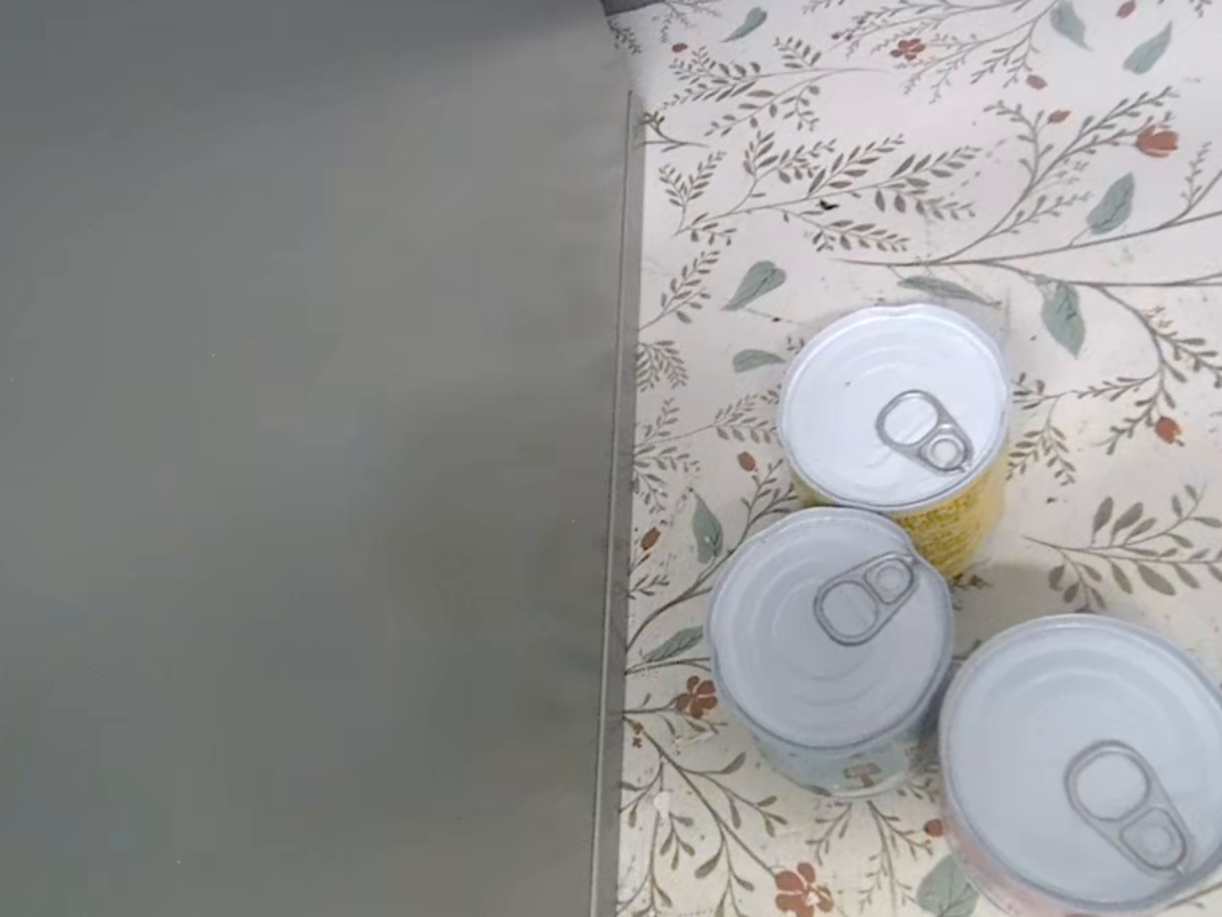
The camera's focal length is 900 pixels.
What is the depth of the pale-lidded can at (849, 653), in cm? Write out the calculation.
True size ≈ 7.3 cm
Edge pixels: (707, 620), (943, 676)
Apparent size = √((943 - 707)² + (676 - 620)²) = 243 px
Depth = focal length × true size / apparent size = 900 × 7.3 / 243 = 27.0 cm
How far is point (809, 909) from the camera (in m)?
0.30
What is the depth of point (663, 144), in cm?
46.8
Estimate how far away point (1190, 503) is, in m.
0.32
